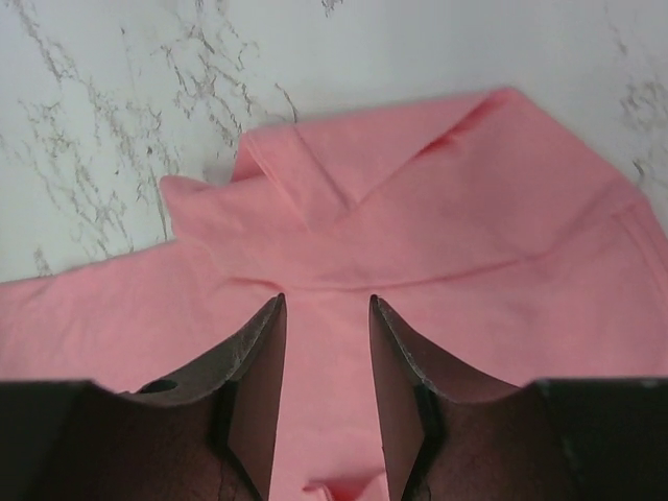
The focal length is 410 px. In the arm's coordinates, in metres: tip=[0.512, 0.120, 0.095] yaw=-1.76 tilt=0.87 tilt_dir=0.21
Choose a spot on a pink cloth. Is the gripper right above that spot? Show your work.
Pink cloth: at (462, 208)
Where the gripper would land: (388, 279)
Offset right in the picture: about 0.038 m
Offset up in the picture: about 0.037 m
Picture right, in the arm's axes = (cos(yaw), sin(yaw)) = (cos(-1.76), sin(-1.76)) = (-0.188, -0.982)
Picture up, in the arm's axes = (-sin(yaw), cos(yaw)) = (0.982, -0.188)
Move = offset right * picture right + offset up * picture up = 0.038 * (-0.188, -0.982) + 0.037 * (0.982, -0.188) = (0.029, -0.044) m
New position = tip + move = (0.512, 0.120) + (0.029, -0.044) = (0.541, 0.076) m
Length of the move = sqrt(0.029^2 + (-0.044)^2) = 0.053 m
Lined up (within 0.02 m)? 0.053 >= 0.02, so no
